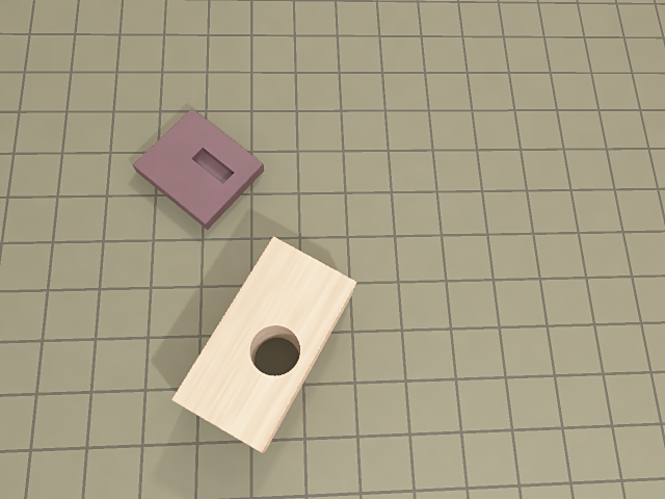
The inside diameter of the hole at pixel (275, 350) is 2.7 centimetres.
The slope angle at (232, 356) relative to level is 0 degrees.
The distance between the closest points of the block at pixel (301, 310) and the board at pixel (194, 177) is 4.4 centimetres.
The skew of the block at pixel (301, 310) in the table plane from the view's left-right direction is 61 degrees.
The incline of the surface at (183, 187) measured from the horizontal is 0 degrees.
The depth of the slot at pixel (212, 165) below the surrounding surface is 0.6 centimetres.
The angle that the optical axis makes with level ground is 72 degrees.
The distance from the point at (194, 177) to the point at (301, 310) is 11.7 centimetres.
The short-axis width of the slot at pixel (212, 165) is 1.1 centimetres.
